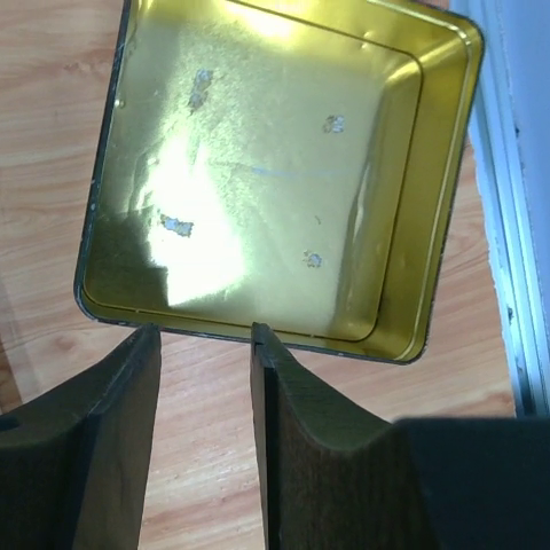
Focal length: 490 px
The gold tin tray at (288,109) — left of the gripper or not? No.
In gripper-forward terms, how far away is the gold tin tray at (288,109) from the tips? (in cm) Around 16.3 centimetres.
